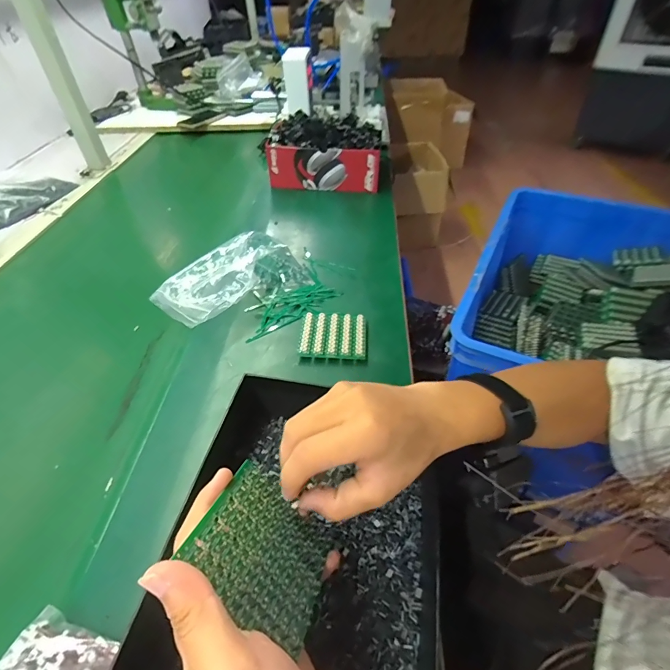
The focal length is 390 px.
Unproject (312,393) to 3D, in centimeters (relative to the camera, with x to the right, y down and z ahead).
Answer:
(-2.1, 5.5, 36.2)

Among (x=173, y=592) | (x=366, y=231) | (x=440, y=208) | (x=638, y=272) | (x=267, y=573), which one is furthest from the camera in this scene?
(x=440, y=208)

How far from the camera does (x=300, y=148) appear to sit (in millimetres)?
796

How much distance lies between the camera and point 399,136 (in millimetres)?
2367

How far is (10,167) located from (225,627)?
131.6cm

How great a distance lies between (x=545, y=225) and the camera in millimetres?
1032

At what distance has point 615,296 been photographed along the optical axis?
79.0 cm

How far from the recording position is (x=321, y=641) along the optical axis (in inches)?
10.13

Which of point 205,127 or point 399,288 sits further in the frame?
point 205,127

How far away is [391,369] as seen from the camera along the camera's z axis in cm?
49.6

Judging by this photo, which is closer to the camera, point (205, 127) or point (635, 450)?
point (635, 450)

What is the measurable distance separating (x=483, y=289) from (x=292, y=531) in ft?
2.650

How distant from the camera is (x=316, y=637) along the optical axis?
0.258 meters

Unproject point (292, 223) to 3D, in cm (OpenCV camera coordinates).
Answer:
(-8.2, -21.5, 74.8)

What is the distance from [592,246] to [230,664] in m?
1.228

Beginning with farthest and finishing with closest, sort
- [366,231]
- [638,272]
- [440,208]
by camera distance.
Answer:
1. [440,208]
2. [638,272]
3. [366,231]

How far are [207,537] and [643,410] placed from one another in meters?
0.341

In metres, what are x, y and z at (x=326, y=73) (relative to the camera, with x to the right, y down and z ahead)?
(-0.030, -0.962, 1.427)

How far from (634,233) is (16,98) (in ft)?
5.541

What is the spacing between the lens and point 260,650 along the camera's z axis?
16.7 cm

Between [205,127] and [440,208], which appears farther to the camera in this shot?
[440,208]

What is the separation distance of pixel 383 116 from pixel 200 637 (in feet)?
4.044

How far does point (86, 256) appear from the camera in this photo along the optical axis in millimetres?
856
